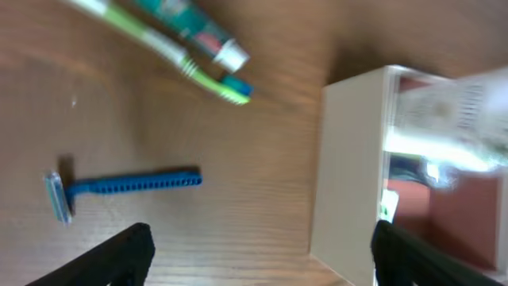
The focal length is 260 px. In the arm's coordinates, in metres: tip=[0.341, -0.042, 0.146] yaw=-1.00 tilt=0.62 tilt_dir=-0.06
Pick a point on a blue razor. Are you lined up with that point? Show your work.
Blue razor: pixel (108, 186)
Spot straight below the gripper: (190, 185)
Error right in the picture ≈ -0.067 m
Error up in the picture ≈ 0.001 m
Picture right, in the arm's axes = (cos(yaw), sin(yaw)) = (cos(-1.00), sin(-1.00)) = (0.540, -0.841)
Picture up, in the arm's axes = (-sin(yaw), cos(yaw)) = (0.841, 0.540)
Move = error right × picture right + error up × picture up = -0.067 × (0.540, -0.841) + 0.001 × (0.841, 0.540) = (-0.035, 0.057) m
Target = tip + move = (0.341, -0.042) + (-0.035, 0.057) = (0.306, 0.015) m
Distance to move = √((-0.035)² + 0.057²) = 0.067 m
Lined up (within 0.02 m)? 0.067 ≥ 0.02, so no
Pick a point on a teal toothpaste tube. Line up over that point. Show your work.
Teal toothpaste tube: pixel (180, 15)
Spot straight below the gripper: (190, 185)
Error right in the picture ≈ -0.013 m
Error up in the picture ≈ 0.148 m
Picture right, in the arm's axes = (cos(yaw), sin(yaw)) = (cos(-1.00), sin(-1.00)) = (0.540, -0.841)
Picture up, in the arm's axes = (-sin(yaw), cos(yaw)) = (0.841, 0.540)
Move = error right × picture right + error up × picture up = -0.013 × (0.540, -0.841) + 0.148 × (0.841, 0.540) = (0.117, 0.091) m
Target = tip + move = (0.341, -0.042) + (0.117, 0.091) = (0.458, 0.049) m
Distance to move = √(0.117² + 0.091²) = 0.148 m
Already lined up (within 0.02 m)? 0.148 ≥ 0.02, so no
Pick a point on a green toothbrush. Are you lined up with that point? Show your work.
Green toothbrush: pixel (140, 34)
Spot straight below the gripper: (190, 185)
Error right in the picture ≈ -0.045 m
Error up in the picture ≈ 0.131 m
Picture right, in the arm's axes = (cos(yaw), sin(yaw)) = (cos(-1.00), sin(-1.00)) = (0.540, -0.841)
Picture up, in the arm's axes = (-sin(yaw), cos(yaw)) = (0.841, 0.540)
Move = error right × picture right + error up × picture up = -0.045 × (0.540, -0.841) + 0.131 × (0.841, 0.540) = (0.086, 0.109) m
Target = tip + move = (0.341, -0.042) + (0.086, 0.109) = (0.427, 0.067) m
Distance to move = √(0.086² + 0.109²) = 0.139 m
Lined up (within 0.02 m)? 0.139 ≥ 0.02, so no
